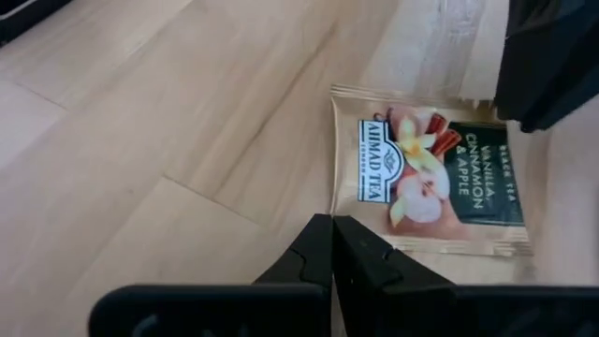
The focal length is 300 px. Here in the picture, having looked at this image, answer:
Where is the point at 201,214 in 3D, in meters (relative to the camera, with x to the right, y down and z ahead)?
(-0.034, 0.015, 0.104)

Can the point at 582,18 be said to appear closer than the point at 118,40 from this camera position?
Yes

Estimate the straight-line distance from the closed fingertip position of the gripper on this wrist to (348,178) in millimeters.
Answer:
17

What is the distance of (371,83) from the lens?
0.415 ft

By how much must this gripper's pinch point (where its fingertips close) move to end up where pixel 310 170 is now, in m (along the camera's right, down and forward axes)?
(-0.007, -0.019, 0.005)

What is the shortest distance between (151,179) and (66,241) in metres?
0.031

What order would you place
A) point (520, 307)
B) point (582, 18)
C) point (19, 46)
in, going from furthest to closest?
point (19, 46)
point (582, 18)
point (520, 307)

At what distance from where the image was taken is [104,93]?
11.1 centimetres

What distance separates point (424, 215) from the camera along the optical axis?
107mm

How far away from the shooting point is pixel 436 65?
0.436ft

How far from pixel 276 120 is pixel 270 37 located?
1.53 inches

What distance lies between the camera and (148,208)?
102 millimetres

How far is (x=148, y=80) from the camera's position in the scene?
11.2 centimetres

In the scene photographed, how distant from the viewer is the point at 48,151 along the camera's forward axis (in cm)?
10.5

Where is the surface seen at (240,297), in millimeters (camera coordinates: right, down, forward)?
(-7, 15, 36)

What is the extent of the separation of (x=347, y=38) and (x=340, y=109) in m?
0.036

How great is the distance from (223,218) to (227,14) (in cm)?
8.9

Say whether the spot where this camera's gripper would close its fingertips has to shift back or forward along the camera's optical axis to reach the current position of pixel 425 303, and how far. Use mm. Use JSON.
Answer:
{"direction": "back", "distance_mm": 67}

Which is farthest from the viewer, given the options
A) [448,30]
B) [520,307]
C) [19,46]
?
[448,30]

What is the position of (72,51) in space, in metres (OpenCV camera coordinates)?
(-0.089, -0.047, 0.117)

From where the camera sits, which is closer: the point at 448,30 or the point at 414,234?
the point at 414,234

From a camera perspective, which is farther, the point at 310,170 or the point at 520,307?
the point at 310,170

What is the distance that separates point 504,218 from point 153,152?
128mm

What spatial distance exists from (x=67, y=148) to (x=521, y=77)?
0.161 metres

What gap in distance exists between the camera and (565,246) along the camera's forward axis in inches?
4.21

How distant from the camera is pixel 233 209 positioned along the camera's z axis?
0.106 metres

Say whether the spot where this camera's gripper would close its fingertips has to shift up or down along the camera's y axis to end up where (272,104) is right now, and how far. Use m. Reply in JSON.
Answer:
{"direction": "up", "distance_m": 0.045}
